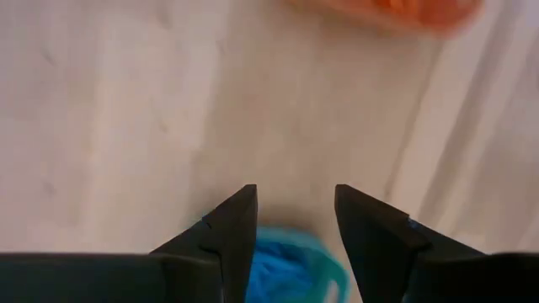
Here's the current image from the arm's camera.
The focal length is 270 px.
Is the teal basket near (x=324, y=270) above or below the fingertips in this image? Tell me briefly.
In the image, the teal basket near (x=324, y=270) is below the fingertips.
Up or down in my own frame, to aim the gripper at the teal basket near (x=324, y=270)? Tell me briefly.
Move down.
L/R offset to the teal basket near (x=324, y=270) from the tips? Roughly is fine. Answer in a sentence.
Measured sideways from the fingers, the position of the teal basket near (x=324, y=270) is 4 centimeters right.
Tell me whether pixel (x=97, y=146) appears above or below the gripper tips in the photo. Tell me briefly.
In the photo, pixel (x=97, y=146) is above the gripper tips.
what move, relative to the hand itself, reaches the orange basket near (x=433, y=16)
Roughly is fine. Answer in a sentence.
For the jaws to reach the orange basket near (x=433, y=16), they need to travel 12 centimeters right, 9 centimeters up and 15 centimeters forward.
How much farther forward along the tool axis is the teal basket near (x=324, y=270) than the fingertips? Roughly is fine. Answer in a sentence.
Along the gripper's pointing direction, the teal basket near (x=324, y=270) lies ahead of the fingertips by 10 centimeters.
